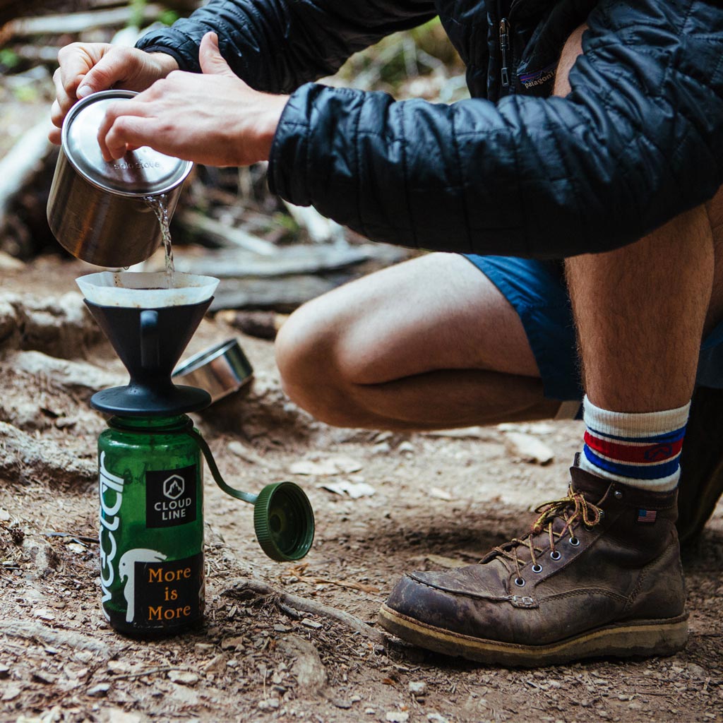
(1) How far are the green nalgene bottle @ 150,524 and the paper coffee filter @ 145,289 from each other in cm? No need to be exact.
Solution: Roughly 20 cm.
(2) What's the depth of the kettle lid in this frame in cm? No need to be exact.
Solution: Roughly 115 cm.
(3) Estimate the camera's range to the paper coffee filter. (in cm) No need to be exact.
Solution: Roughly 110 cm.
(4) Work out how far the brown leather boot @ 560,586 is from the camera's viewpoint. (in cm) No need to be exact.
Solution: Roughly 115 cm.
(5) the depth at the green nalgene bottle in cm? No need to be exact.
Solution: Roughly 106 cm.
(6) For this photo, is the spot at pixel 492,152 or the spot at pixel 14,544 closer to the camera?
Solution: The spot at pixel 492,152.
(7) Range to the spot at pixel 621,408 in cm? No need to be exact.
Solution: Roughly 112 cm.
